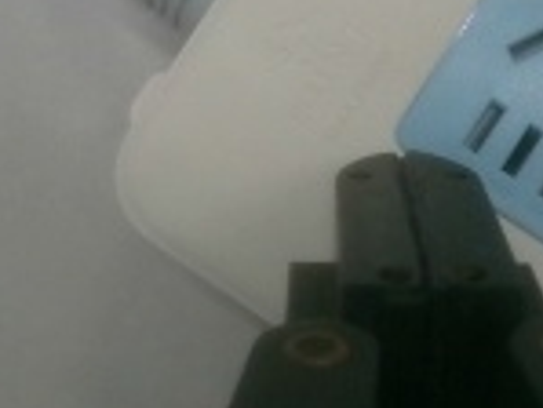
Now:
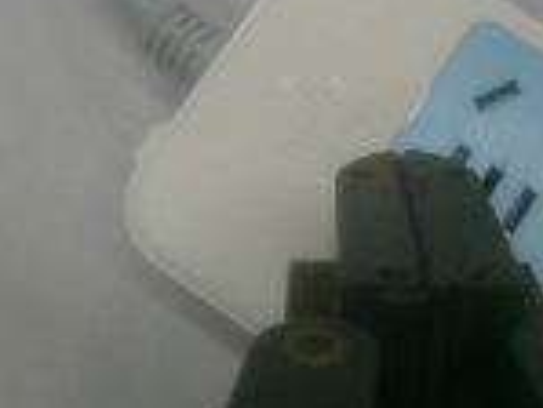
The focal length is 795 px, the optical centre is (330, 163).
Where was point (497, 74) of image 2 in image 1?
[536, 17]
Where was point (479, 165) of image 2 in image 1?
[511, 129]
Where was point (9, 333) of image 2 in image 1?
[4, 304]
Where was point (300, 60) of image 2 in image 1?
[308, 5]
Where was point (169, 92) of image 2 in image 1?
[164, 39]
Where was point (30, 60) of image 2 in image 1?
[10, 4]
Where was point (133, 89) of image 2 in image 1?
[124, 35]
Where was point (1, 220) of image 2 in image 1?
out of view
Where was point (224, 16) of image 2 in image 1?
out of view
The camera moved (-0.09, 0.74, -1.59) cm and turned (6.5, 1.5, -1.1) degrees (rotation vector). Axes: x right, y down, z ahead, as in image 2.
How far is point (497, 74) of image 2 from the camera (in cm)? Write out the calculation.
Match in image 1: (536, 17)
Lens distortion: small
Corrected for the turn = (536, 17) rotated by (-6.5, -1.5, 1.1) degrees = (513, 113)
Shift in y = 113 - 74 = 39 px
Pixels from centre = 113 - 163 = -50 px
Depth = (focal length * move down - pixels from centre * move ahead) / shift = (795 * 0.74 - (-50) * (-1.59)) / 39 = (588.3 - 79.5) / 39 = 508.8 / 39 = 13.0 cm
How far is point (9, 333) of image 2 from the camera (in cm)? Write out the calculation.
Match in image 1: (4, 304)
Lens distortion: small
Corrected for the turn = (4, 304) rotated by (-6.5, -1.5, 1.1) degrees = (-33, 395)
Shift in y = 395 - 333 = 62 px
Pixels from centre = 395 - 163 = 232 px
Depth = (focal length * move down - pixels from centre * move ahead) / shift = (795 * 0.74 - 232 * (-1.59)) / 62 = (588.3 - (-368.88)) / 62 = 957.18 / 62 = 15.4 cm
